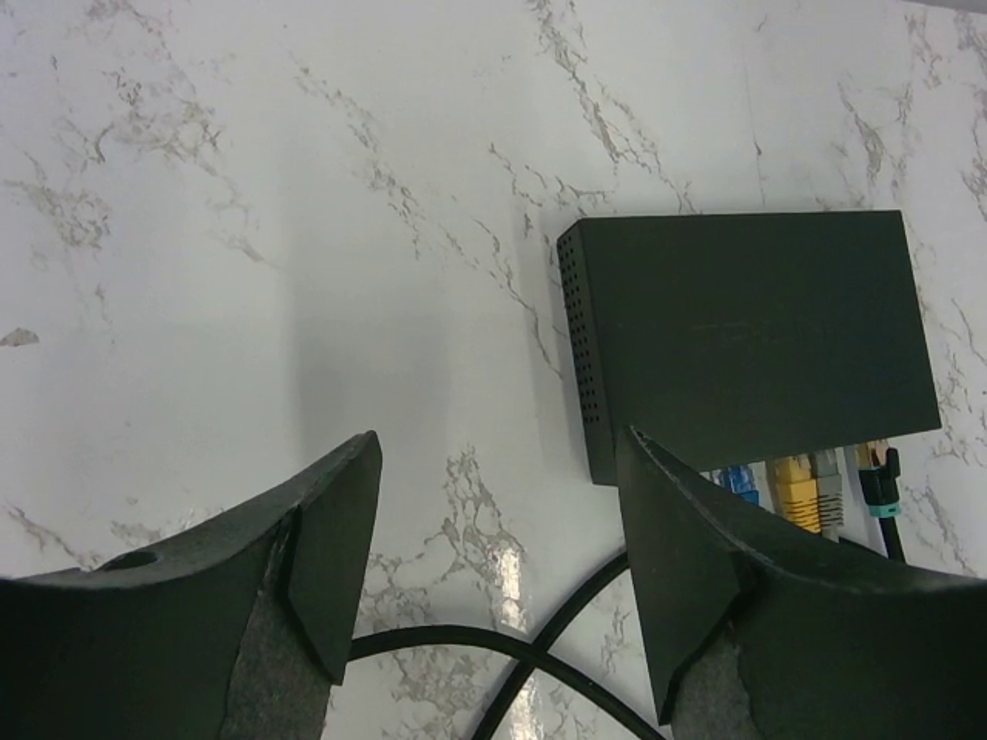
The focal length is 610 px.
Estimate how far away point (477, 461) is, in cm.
22.8
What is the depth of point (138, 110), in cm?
20.9
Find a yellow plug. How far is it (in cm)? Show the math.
Location: (796, 486)
Endpoints: (777, 498), (818, 493)
Size in the image = √((818 − 777)² + (498 − 493)²) = 41 px
Actual size ≈ 1.6 cm
Distance from the camera = focal length × actual size ÷ size in the image = 610 × 1.6 ÷ 41 = 23.8 cm
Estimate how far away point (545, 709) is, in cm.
22.4
